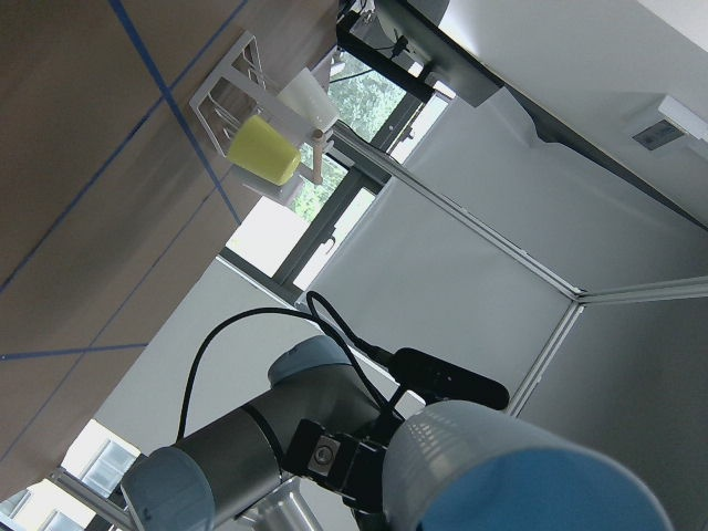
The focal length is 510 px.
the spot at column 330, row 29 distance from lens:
102.6 centimeters
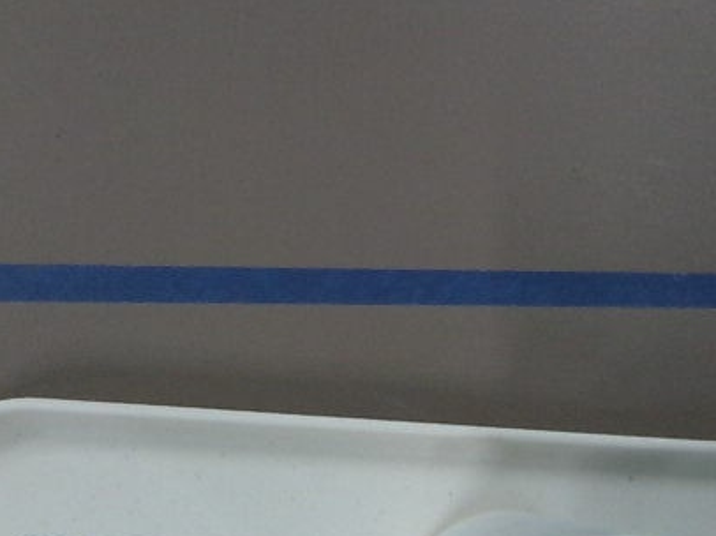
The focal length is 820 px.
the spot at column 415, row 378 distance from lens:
22.0 centimeters
